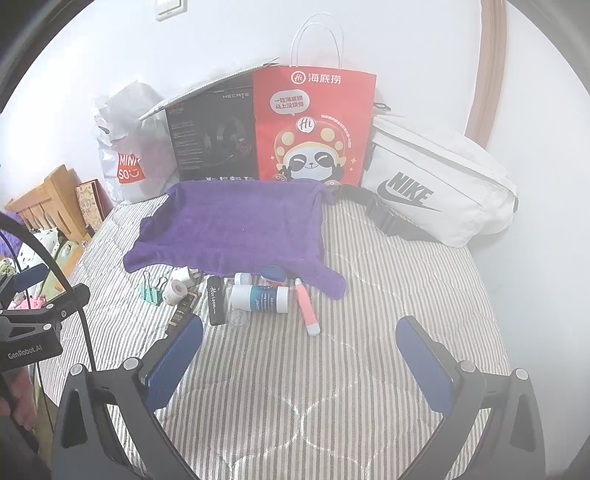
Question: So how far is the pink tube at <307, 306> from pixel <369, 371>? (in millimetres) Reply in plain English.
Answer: The segment joining the pink tube at <307, 306> and pixel <369, 371> has a length of 121 mm.

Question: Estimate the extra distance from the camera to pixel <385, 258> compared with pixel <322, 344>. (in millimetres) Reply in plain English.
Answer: Along the optical axis, pixel <385, 258> lies beyond pixel <322, 344> by 100 mm.

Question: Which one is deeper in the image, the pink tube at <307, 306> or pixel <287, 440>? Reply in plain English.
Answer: Of pixel <287, 440> and the pink tube at <307, 306>, the one with the larger depth is the pink tube at <307, 306>.

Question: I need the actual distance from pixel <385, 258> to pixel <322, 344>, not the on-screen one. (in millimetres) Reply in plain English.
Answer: The distance of pixel <385, 258> from pixel <322, 344> is about 190 mm.

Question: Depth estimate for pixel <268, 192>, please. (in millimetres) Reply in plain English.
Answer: Pixel <268, 192> is at a depth of 464 mm.

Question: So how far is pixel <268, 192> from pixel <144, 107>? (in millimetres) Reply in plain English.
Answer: Between pixel <268, 192> and pixel <144, 107>, the distance is 401 mm.

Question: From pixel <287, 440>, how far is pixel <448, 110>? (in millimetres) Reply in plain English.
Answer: A string stretched from pixel <287, 440> to pixel <448, 110> would measure 714 mm.

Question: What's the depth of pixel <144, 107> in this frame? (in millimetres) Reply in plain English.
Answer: The z-distance from the camera to pixel <144, 107> is 375 mm.

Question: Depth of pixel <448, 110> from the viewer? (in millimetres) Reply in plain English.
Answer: The distance from the camera to pixel <448, 110> comes out to 395 mm.

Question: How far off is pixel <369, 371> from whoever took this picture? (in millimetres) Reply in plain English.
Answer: From where the picture was taken, pixel <369, 371> is about 247 mm away.

